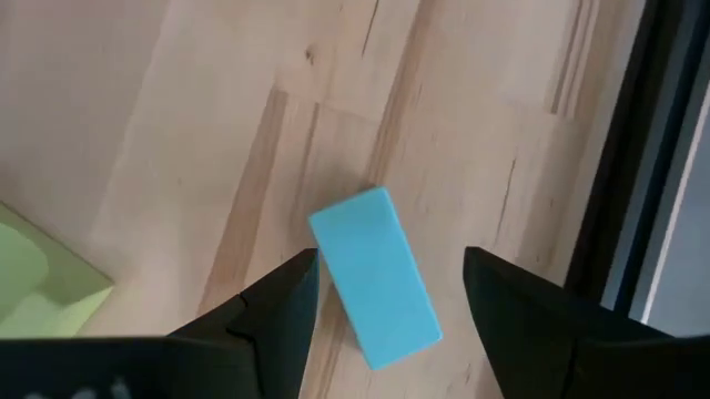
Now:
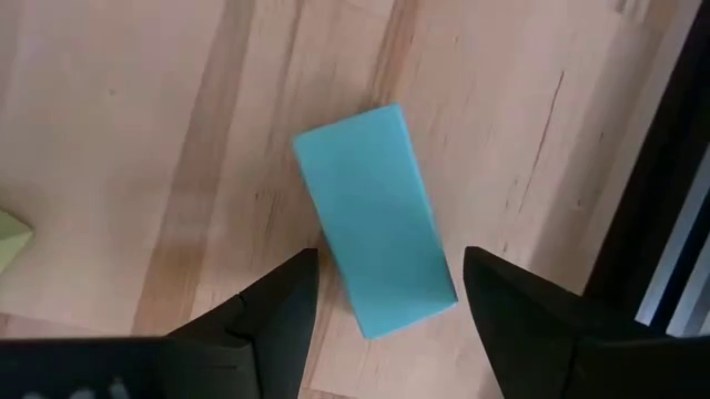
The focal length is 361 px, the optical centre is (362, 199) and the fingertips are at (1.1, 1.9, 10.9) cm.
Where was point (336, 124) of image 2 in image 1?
[340, 205]
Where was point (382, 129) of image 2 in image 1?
[374, 207]
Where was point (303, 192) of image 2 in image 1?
[317, 253]
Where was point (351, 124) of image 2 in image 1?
[351, 204]
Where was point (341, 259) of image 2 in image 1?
[346, 303]
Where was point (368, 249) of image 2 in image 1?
[369, 297]
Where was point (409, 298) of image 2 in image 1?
[402, 334]
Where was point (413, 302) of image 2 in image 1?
[405, 337]
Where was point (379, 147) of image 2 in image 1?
[374, 220]
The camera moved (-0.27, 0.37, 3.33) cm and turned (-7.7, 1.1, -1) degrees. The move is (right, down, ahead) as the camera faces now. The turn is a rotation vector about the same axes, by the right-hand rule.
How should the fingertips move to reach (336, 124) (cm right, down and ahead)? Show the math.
Same point in image 1: (340, 205)
Lens distortion: small
Corrected for the turn = (340, 205) rotated by (7.7, -1.1, 1) degrees = (333, 156)
Disparity in y = 156 − 124 = 32 px
Pixels from centre = 156 − 199 = -43 px
Depth = (focal length × move down − pixels from centre × move ahead) / disparity = (361 × 0.37 − (-43) × 3.33) / 32 = (133.57 − (-143.19)) / 32 = 276.76 / 32 = 8.6 cm
Right of the camera = (x − centre x) × depth / focal length = (336 − 362) × 8.6 / 361 = -0.6 cm
Down from the camera = (y − centre y) × depth / focal length = (124 − 199) × 8.6 / 361 = -1.8 cm
From the fingertips = (right, down, depth) − fingertips = (-0.6, -1.8, 8.6) − (1.1, 1.9, 10.9) = (-1.7, -3.7, -2.3) cm
Between the fingers? no
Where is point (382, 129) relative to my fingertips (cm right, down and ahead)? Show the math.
Same point in image 1: (374, 207)
Lens distortion: small
Corrected for the turn = (374, 207) rotated by (7.7, -1.1, 1) degrees = (367, 158)
Disparity in y = 158 − 129 = 29 px
Pixels from centre = 158 − 199 = -41 px
Depth = (focal length × move down − pixels from centre × move ahead) / disparity = (361 × 0.37 − (-41) × 3.33) / 29 = (133.57 − (-136.53)) / 29 = 270.1 / 29 = 9.3 cm
Right of the camera = (x − centre x) × depth / focal length = (382 − 362) × 9.3 / 361 = 0.5 cm
Down from the camera = (y − centre y) × depth / focal length = (129 − 199) × 9.3 / 361 = -1.8 cm
From the fingertips = (right, down, depth) − fingertips = (0.5, -1.8, 9.3) − (1.1, 1.9, 10.9) = (-0.6, -3.7, -1.6) cm
Between the fingers? no
